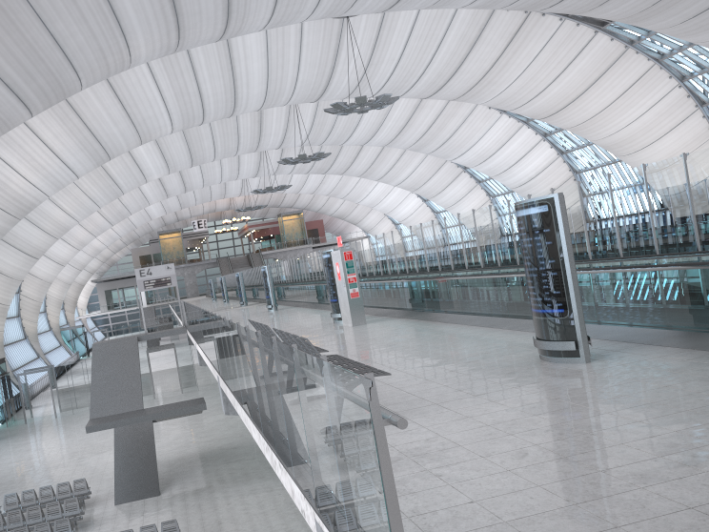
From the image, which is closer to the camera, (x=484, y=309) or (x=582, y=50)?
(x=484, y=309)

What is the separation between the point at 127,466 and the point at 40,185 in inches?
897

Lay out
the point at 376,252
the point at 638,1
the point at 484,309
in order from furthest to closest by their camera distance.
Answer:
the point at 638,1, the point at 376,252, the point at 484,309

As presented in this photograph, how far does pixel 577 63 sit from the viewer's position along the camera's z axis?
50451 mm

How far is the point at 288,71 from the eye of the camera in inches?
1877

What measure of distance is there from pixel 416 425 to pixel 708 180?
5777mm

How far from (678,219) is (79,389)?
46.2 meters

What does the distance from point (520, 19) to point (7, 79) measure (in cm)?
2929

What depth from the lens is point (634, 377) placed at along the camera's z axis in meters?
7.99

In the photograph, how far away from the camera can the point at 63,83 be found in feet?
101

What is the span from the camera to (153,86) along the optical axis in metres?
44.6

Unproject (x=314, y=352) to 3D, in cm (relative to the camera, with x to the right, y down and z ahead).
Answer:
(-36, 79, 771)

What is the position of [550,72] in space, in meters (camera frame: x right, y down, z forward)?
(11.89, -11.72, 51.25)

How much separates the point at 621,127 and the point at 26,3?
131 feet

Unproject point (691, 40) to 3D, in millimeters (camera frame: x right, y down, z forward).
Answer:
(16411, -10978, 41097)

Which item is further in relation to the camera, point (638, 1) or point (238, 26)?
point (638, 1)

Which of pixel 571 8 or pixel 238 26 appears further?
pixel 571 8

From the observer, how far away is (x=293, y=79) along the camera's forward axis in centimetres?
4867

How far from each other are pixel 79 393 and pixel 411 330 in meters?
40.2

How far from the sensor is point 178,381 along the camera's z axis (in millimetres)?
60225

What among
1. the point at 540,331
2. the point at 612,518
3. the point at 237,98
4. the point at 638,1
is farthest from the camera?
the point at 237,98

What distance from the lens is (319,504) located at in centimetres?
513

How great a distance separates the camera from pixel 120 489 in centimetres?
2795
